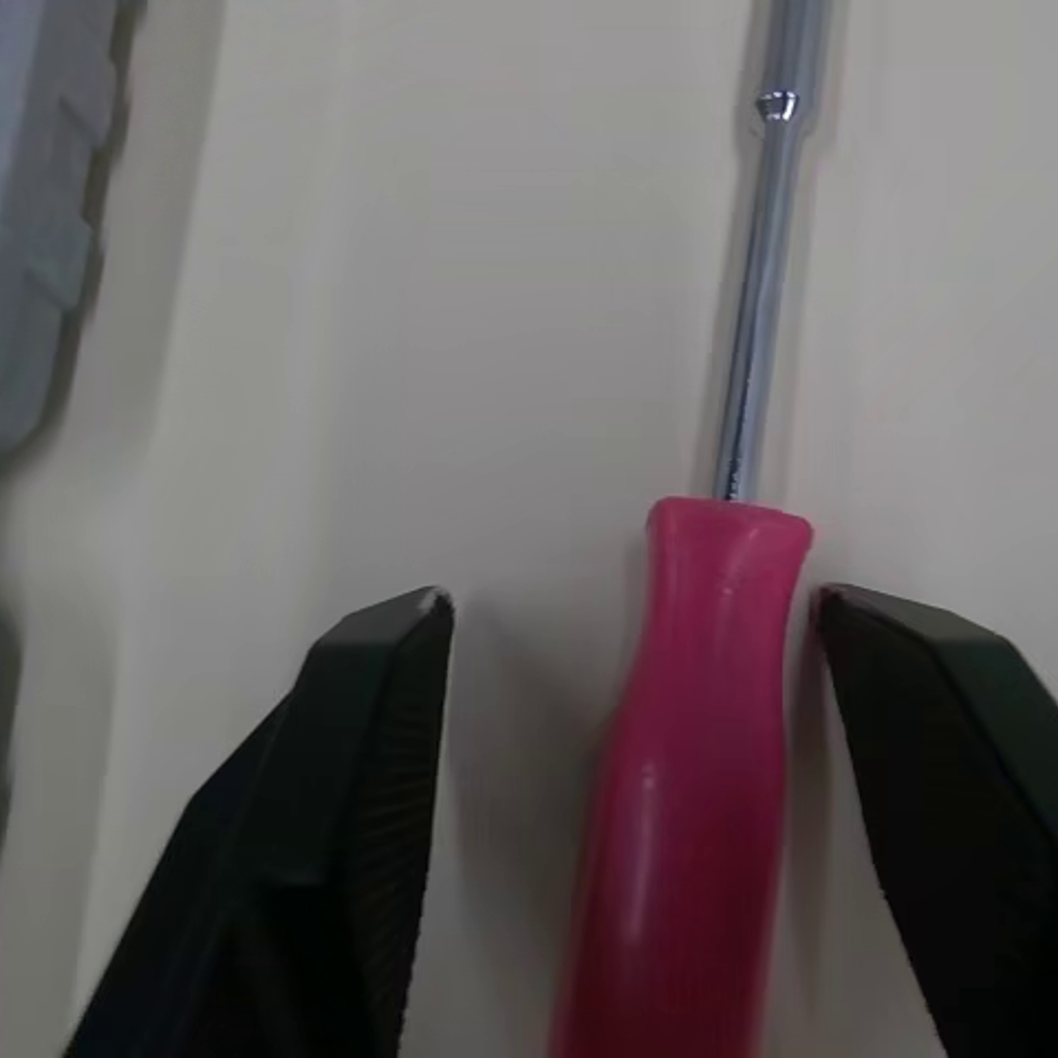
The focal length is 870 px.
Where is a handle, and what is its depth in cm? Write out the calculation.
Pixel: (666, 970)
Edge pixels: (600, 774), (784, 798)
Size in the image = sqrt((784 - 600)**2 + (798 - 774)**2) = 186 px
True size ~ 1.9 cm
Depth = focal length * true size / size in the image = 870 * 1.9 / 186 = 8.9 cm
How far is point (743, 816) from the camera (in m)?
0.087
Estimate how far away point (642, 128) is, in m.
0.116
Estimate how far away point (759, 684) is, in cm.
9.0
